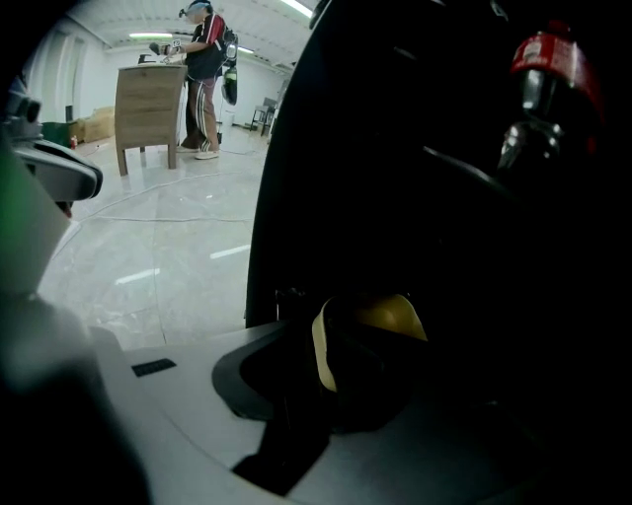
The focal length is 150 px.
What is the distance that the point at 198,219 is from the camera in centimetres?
57.0

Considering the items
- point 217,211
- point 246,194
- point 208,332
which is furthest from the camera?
point 246,194

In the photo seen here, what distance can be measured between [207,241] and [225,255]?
0.110 m

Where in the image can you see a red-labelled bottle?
(553, 69)

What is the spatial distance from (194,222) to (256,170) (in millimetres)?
926

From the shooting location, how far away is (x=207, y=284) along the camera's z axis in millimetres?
405

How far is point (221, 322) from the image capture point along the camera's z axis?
1.152 ft

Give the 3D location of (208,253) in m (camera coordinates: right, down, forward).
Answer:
(-0.396, 0.012, 0.480)

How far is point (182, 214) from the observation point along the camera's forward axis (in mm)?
548

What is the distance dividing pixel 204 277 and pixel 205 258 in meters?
0.080

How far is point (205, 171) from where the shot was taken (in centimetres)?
91.6

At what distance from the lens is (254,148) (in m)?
1.857

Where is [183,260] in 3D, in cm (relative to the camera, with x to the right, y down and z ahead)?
(-46.1, 3.5, 41.5)

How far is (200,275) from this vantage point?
0.413 meters

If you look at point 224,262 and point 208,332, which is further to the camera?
point 224,262

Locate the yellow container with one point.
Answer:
(380, 321)

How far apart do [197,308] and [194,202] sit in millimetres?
589

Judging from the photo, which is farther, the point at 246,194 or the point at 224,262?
the point at 246,194

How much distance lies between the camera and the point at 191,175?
2.650ft
